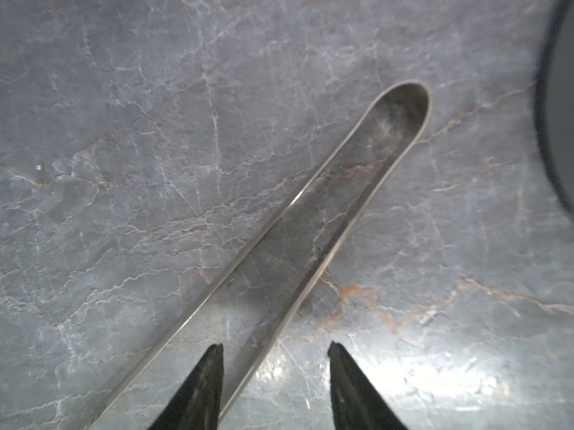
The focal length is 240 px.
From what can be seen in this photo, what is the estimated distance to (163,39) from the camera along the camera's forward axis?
4.12 inches

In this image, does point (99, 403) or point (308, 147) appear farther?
point (99, 403)

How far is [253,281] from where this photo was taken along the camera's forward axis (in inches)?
4.42

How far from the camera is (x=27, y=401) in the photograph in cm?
13.1

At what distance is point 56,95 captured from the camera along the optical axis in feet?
0.364

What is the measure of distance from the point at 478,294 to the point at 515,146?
2.27 inches

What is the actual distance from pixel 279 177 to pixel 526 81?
0.099m

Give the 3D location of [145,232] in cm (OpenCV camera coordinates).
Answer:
(-7.0, 0.8, 11.4)

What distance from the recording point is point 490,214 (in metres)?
0.102

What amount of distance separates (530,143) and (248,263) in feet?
0.402

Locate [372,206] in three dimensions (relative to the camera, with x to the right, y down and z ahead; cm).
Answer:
(3.6, -0.3, 10.5)

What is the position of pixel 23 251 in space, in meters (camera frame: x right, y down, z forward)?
(-0.141, 0.018, 0.121)

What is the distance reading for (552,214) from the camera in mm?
100

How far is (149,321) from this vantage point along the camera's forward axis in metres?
0.119

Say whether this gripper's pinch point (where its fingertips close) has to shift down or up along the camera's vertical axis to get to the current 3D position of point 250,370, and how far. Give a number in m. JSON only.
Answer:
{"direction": "down", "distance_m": 0.020}

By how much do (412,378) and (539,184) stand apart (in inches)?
3.63

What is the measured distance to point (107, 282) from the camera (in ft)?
0.390

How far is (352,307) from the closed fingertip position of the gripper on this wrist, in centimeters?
3.9

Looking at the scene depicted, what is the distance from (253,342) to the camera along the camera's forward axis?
4.54 inches

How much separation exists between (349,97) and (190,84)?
0.069 meters

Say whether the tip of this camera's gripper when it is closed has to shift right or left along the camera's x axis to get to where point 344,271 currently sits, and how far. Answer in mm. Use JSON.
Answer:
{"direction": "right", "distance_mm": 30}

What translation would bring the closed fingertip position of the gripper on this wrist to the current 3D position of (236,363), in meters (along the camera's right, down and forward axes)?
(-0.020, 0.017, 0.023)

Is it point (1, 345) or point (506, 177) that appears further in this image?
point (1, 345)
